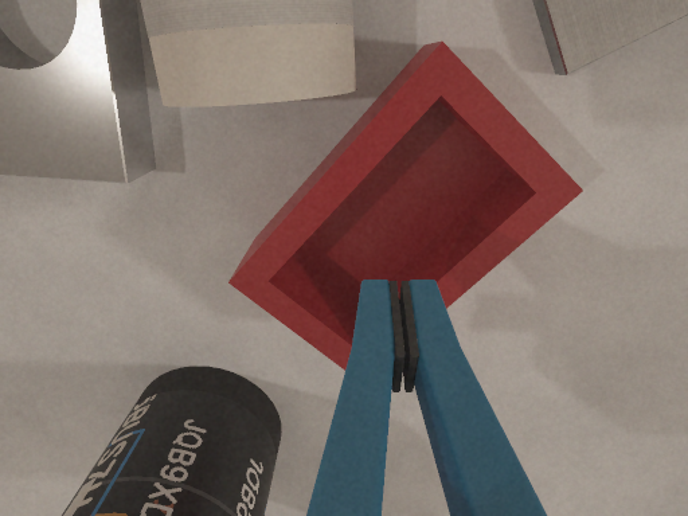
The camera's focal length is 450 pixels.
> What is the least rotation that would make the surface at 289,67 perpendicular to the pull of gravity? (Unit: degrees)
Approximately 28 deg
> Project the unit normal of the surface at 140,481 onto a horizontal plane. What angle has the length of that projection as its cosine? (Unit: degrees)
Approximately 0 deg
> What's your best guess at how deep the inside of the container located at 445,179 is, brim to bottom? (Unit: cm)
Approximately 2.7 cm
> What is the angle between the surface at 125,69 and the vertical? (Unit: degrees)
Approximately 0 deg
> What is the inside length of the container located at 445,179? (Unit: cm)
Approximately 6.9 cm
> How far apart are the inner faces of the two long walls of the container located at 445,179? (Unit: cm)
Approximately 3.6 cm
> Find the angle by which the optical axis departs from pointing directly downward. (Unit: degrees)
Approximately 24 deg
